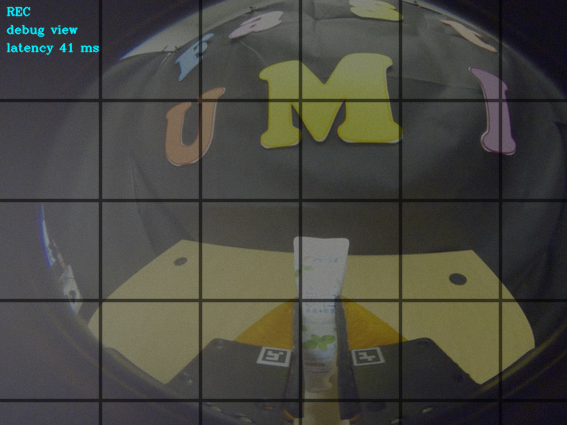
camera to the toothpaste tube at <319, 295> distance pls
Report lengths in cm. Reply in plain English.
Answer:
The camera's distance to the toothpaste tube at <319, 295> comes out to 12.6 centimeters.
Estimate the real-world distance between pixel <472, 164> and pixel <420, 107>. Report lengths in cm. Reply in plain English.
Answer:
Measured in 3D, the distance from pixel <472, 164> to pixel <420, 107> is 20.7 centimeters.
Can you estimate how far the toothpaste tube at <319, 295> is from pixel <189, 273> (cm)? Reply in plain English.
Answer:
From pixel <189, 273> to the toothpaste tube at <319, 295> it is 51.6 centimeters.
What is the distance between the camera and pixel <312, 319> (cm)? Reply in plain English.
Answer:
Relative to the camera, pixel <312, 319> sits at a depth of 11.5 centimeters.
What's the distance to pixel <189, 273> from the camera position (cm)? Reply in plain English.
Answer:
The range from the camera to pixel <189, 273> is 50.5 centimeters.
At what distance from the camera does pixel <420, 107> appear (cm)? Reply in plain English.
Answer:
The distance from the camera to pixel <420, 107> is 28.5 centimeters.
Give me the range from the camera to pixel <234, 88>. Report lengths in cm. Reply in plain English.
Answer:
Relative to the camera, pixel <234, 88> sits at a depth of 45.3 centimeters.
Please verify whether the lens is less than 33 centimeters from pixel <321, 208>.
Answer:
no
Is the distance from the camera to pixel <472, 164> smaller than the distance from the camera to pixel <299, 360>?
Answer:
no
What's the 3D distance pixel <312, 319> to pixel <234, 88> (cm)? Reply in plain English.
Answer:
The 3D distance between pixel <312, 319> and pixel <234, 88> comes to 64.4 centimeters.
